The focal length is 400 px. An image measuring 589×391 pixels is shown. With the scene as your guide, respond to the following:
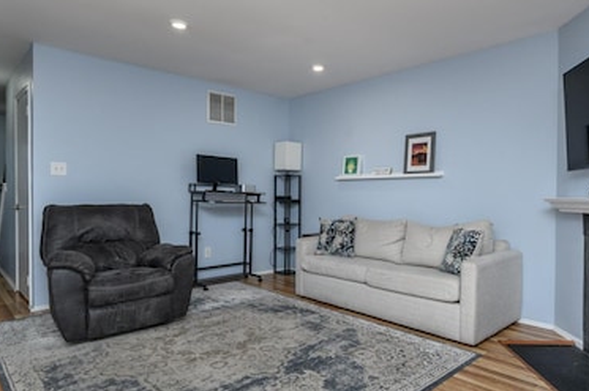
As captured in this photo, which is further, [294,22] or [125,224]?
[125,224]

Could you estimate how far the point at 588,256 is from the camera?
103 inches

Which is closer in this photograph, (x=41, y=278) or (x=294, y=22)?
(x=294, y=22)

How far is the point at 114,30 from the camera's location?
3493 mm

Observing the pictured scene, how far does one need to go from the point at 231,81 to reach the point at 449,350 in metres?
3.82

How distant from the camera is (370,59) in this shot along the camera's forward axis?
4000mm

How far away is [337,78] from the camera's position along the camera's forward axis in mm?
4712

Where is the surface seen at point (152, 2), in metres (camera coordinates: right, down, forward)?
(-0.98, -1.36, 2.95)

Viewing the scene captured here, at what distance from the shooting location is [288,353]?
269 centimetres

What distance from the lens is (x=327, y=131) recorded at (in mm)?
5210

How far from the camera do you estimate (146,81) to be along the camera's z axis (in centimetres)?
454

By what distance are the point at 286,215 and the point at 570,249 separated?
3616mm

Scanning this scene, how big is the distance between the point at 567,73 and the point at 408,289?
1.98m

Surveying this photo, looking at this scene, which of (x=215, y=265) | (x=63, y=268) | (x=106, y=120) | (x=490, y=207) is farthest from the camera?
(x=215, y=265)

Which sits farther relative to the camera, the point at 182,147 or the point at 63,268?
the point at 182,147

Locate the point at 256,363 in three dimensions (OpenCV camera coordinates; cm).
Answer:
(-22, 106, 256)

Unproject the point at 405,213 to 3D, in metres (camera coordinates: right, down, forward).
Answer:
(1.22, 0.20, 4.27)

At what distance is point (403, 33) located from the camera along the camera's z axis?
330 cm

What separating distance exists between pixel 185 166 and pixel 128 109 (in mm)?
848

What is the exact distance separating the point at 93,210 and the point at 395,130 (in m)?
3.09

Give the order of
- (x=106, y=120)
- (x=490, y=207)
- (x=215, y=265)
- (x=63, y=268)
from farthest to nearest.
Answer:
(x=215, y=265), (x=106, y=120), (x=490, y=207), (x=63, y=268)

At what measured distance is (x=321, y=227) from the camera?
176 inches

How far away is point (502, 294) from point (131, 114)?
3982 millimetres
